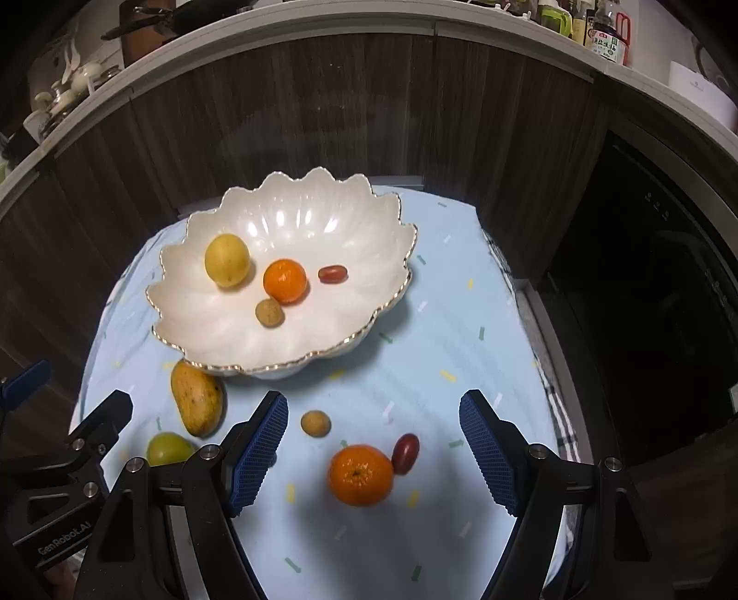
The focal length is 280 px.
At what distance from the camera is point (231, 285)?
11.15 inches

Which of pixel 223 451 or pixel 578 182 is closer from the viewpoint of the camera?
pixel 223 451

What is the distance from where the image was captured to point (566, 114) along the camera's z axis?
1.208 ft

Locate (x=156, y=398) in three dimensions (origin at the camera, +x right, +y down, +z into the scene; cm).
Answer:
(-22.4, 8.3, 22.3)

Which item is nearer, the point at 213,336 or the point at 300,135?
the point at 213,336

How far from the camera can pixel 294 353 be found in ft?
0.816

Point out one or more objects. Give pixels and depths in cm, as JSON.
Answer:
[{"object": "cloth", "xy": [461, 323], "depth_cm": 26.7}, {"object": "small brown fruit", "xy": [316, 423], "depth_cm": 20.5}, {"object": "white scalloped bowl", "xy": [349, 240], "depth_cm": 32.8}, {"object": "red grape", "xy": [406, 453], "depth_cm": 19.2}, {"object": "mango", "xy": [196, 399], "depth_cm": 20.2}]

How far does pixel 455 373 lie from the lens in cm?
23.9

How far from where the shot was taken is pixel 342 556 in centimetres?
15.5

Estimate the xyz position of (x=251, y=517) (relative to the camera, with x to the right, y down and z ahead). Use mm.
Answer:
(-97, 159, 171)

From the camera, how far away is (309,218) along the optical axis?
0.340 meters

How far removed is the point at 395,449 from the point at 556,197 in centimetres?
68.7

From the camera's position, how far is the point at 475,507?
0.172 m

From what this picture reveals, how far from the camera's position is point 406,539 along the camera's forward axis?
162 mm

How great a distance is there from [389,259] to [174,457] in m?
0.268

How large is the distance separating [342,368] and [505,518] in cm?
19.1

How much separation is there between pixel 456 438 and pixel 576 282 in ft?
2.015

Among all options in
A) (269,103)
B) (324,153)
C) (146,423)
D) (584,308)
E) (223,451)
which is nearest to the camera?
(223,451)
